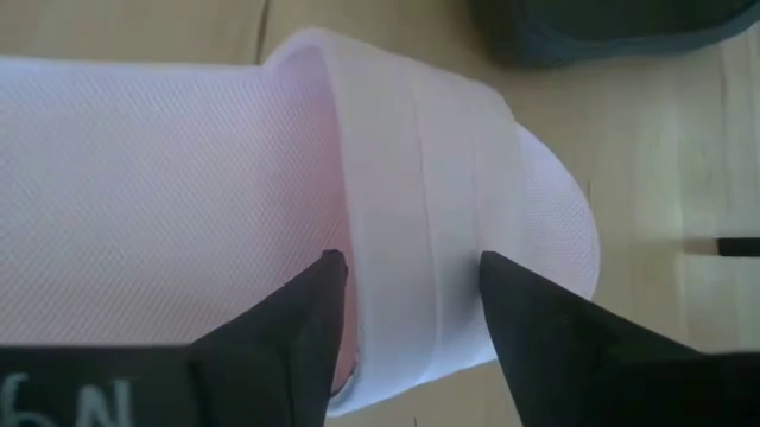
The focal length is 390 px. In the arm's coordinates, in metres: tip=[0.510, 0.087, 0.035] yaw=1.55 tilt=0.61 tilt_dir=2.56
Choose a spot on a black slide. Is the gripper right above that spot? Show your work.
Black slide: at (542, 33)
Going straight down, the gripper lands at: (416, 280)
Error right in the picture ≈ 0.068 m
Error up in the picture ≈ 0.102 m
Picture right, in the arm's axes = (cos(yaw), sin(yaw)) = (cos(1.55), sin(1.55)) = (0.021, 1.000)
Picture up, in the arm's axes = (-sin(yaw), cos(yaw)) = (-1.000, 0.021)
Move = error right × picture right + error up × picture up = 0.068 × (0.021, 1.000) + 0.102 × (-1.000, 0.021) = (-0.101, 0.070) m
New position = tip + move = (0.510, 0.087) + (-0.101, 0.070) = (0.409, 0.157) m
Length of the move = √((-0.101)² + 0.070²) = 0.123 m
Lined up (within 0.02 m)? 0.123 ≥ 0.02, so no
